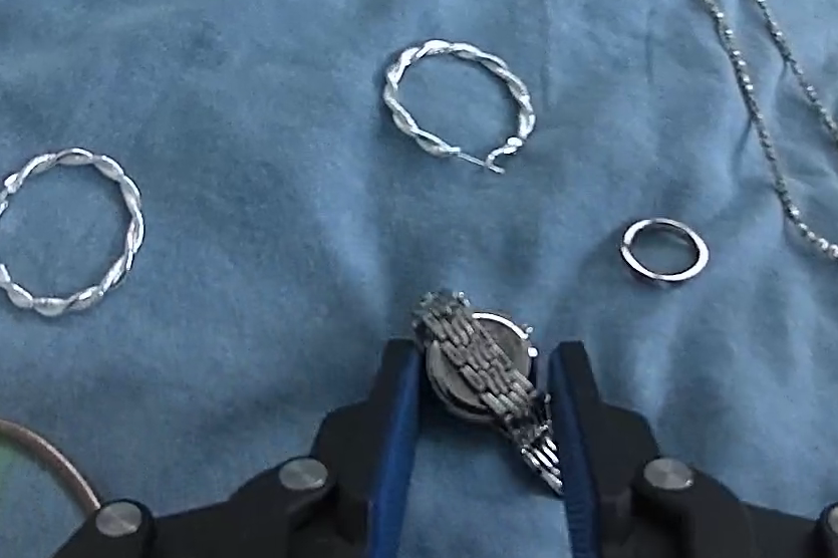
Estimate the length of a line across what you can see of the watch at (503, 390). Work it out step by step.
True size ≈ 1.8 cm
Opposite edges: (446, 407), (535, 381)
Size in the image = sqrt((535 - 446)^2 + (407 - 381)^2) = 93 px
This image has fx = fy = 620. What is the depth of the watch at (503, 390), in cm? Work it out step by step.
Depth = focal length * true size / size in the image = 620 * 1.8 / 93 = 12.0 cm
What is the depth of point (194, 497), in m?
0.096
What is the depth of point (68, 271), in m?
0.108
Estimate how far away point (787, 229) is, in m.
0.162
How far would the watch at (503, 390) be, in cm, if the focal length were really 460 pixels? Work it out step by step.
Depth = focal length * true size / size in the image = 460 * 1.8 / 93 = 8.9 cm
